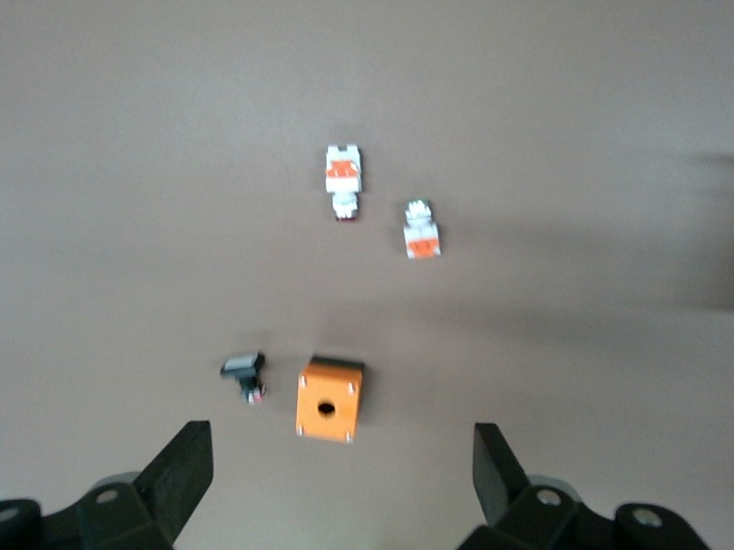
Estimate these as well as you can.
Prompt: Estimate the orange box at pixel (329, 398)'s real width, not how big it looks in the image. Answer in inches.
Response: About 2.9 in, judging by the image.

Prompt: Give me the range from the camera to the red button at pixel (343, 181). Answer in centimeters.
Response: Roughly 49.7 cm from the viewpoint.

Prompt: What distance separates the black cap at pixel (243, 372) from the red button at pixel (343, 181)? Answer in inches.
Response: Approximately 10.7 in.

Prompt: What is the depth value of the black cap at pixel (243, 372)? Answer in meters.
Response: Somewhere near 0.564 m.

